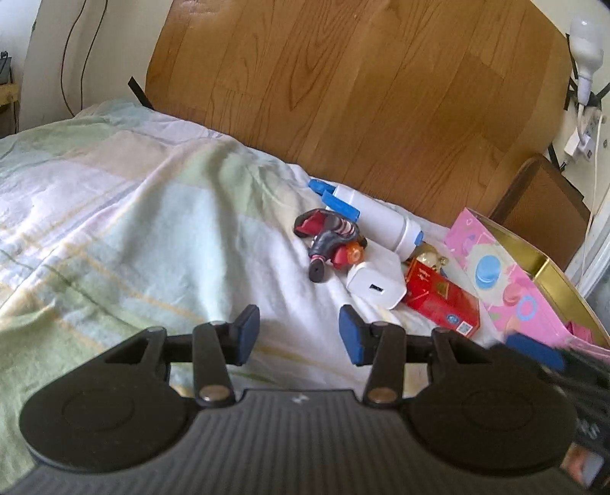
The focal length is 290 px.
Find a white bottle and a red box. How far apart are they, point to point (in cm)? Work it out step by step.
White bottle: at (399, 234), depth ≈ 28.7 cm
Red box: at (433, 296), depth ≈ 23.0 cm
Offset across the image ≈ 5.8 cm
Depth offset = 28.7 - 23.0 = 5.7 cm
Total distance = √(offset across the image² + depth offset²) = √(5.8² + 5.7²) = 8.1 cm
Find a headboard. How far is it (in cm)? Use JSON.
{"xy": [422, 105], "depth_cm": 39.0}
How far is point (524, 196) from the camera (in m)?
0.433
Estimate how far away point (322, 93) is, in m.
0.399
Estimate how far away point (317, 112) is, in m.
0.418
